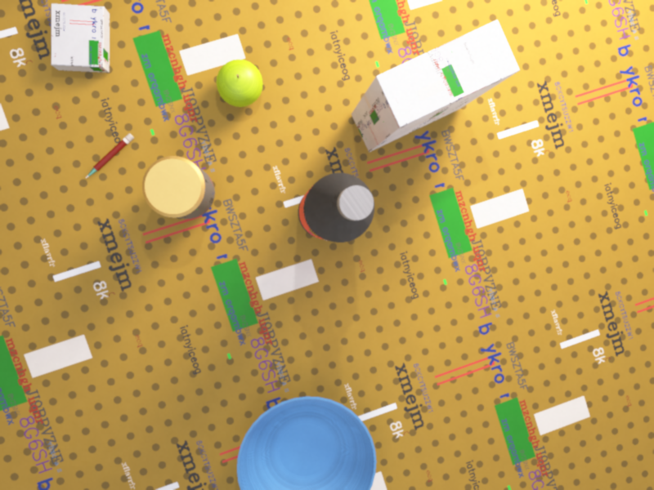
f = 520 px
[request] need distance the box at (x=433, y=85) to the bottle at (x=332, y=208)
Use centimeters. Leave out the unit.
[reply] 19.0
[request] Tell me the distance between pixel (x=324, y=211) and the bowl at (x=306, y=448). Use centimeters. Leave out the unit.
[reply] 40.4
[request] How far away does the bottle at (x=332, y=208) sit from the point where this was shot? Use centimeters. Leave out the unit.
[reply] 49.8
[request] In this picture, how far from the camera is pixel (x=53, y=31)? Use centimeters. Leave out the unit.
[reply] 67.7
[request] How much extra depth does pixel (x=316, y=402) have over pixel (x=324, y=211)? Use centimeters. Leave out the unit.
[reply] 20.4
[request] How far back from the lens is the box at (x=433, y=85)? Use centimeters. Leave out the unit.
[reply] 56.3
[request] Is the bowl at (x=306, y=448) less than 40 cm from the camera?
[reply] no
